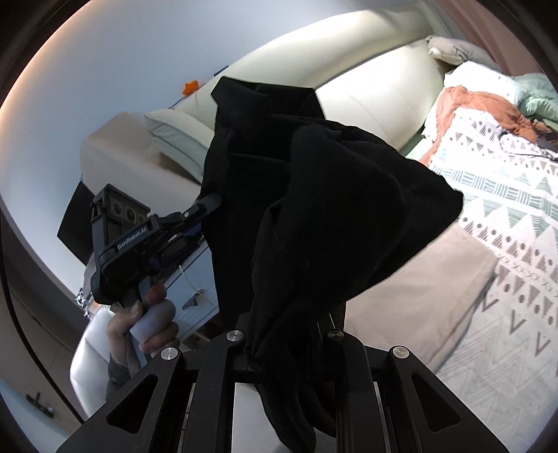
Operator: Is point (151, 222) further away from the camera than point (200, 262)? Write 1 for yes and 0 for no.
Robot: 0
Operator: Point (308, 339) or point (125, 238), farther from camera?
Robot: point (125, 238)
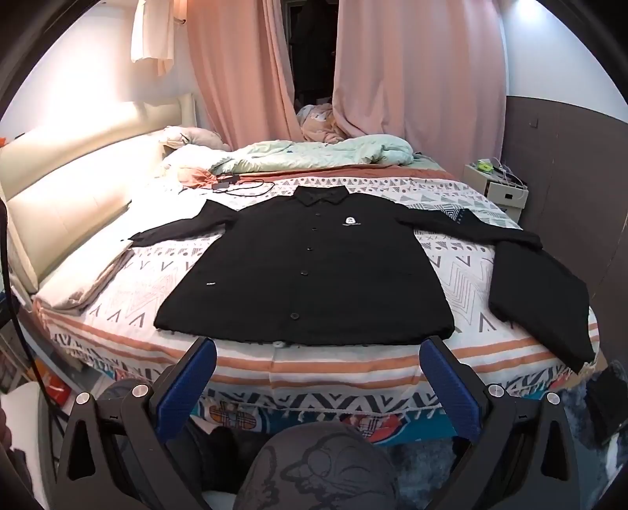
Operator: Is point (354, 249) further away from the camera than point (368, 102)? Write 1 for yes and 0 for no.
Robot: 0
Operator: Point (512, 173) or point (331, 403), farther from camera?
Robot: point (512, 173)
